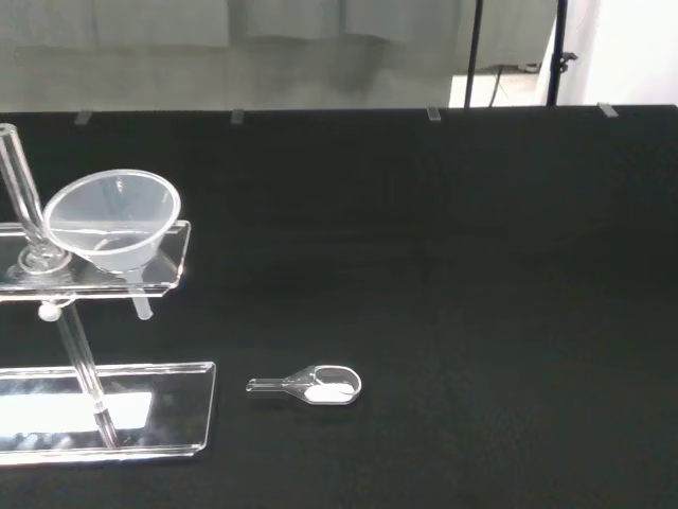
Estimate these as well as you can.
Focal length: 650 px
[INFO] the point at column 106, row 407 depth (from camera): 581 millimeters
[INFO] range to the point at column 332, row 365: 606 millimeters
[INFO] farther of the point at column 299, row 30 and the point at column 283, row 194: the point at column 299, row 30
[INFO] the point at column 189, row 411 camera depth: 586 millimeters
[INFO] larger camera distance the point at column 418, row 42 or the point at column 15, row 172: the point at column 418, row 42
